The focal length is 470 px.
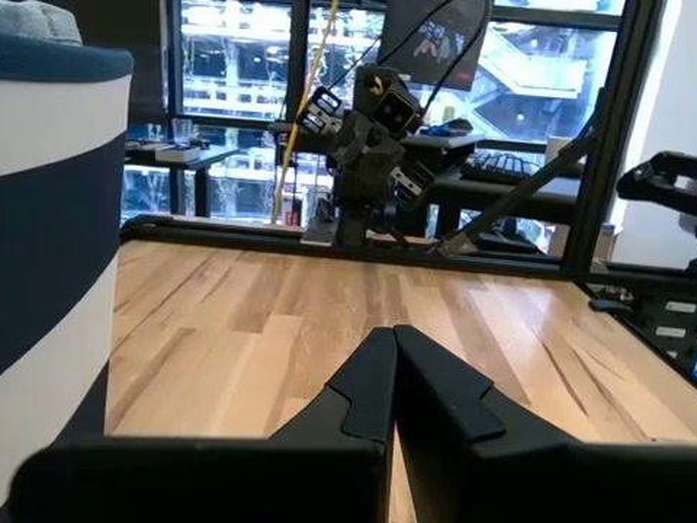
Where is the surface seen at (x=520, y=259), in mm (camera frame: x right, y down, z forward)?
(316, -4, 871)

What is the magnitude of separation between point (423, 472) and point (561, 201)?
100.7 cm

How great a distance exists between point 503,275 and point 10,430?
30.17 inches

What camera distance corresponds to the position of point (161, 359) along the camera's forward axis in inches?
18.41

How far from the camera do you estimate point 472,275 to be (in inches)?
31.70

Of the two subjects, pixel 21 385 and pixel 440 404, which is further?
pixel 21 385

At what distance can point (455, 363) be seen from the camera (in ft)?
0.266

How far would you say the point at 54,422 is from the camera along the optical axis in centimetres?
20.5

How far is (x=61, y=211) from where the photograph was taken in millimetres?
173

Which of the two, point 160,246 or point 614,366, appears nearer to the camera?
point 614,366

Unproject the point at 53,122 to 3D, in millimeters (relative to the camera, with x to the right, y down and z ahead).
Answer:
(-99, -47, 155)

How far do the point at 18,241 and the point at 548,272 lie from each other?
0.810 metres

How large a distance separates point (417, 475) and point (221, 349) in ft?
1.479

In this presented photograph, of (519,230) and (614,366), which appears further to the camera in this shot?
(519,230)

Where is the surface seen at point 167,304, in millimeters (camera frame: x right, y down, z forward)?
(-230, 54, 591)

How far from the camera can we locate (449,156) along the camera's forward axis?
117.1cm

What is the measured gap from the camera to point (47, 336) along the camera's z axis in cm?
18.3

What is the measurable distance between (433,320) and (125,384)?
1.229ft

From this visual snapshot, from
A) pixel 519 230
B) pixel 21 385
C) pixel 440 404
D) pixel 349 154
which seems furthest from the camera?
pixel 519 230

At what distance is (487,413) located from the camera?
0.208 feet

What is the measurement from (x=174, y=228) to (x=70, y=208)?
2.390 feet

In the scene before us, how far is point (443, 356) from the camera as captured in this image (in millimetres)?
84

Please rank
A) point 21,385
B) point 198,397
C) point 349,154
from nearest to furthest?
point 21,385, point 198,397, point 349,154
